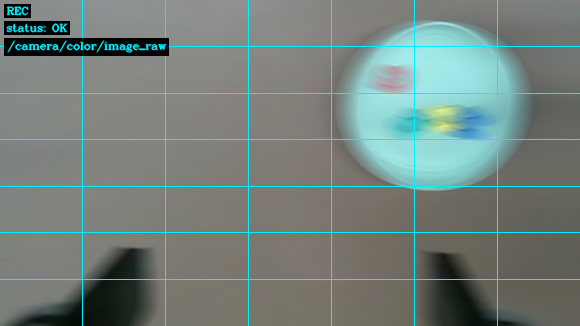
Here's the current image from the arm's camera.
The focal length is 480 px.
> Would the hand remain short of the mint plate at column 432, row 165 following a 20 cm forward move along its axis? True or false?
true
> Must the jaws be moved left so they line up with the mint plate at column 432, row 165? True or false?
false
